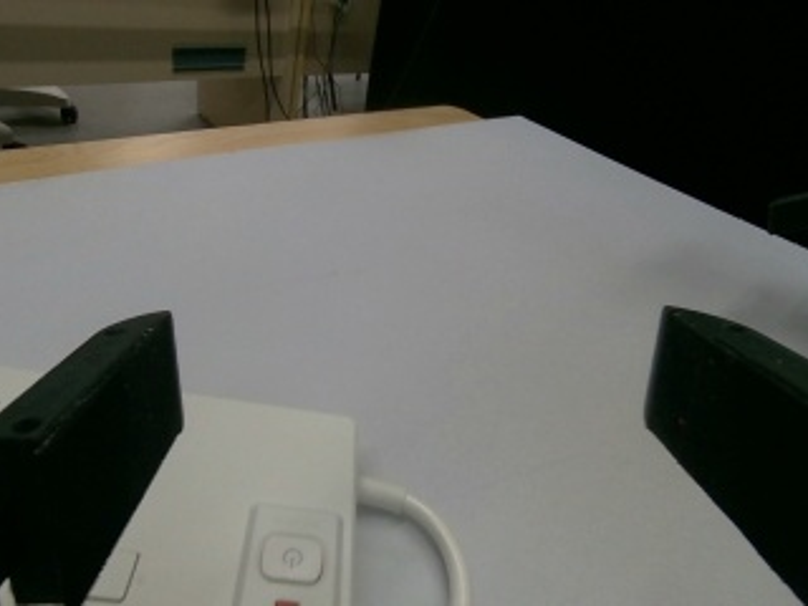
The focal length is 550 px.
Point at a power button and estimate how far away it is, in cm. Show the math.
Location: (291, 554)
Edge pixels: (264, 556), (322, 561)
Size in pixels = √((322 - 264)² + (561 - 556)²) = 58 px
Actual size ≈ 1.7 cm
Depth = focal length · actual size / size in pixels = 550 · 1.7 / 58 = 16.1 cm
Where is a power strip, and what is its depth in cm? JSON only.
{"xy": [236, 539], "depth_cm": 16.4}
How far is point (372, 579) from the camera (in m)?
0.18
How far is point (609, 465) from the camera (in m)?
0.25
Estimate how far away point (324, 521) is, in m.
0.17
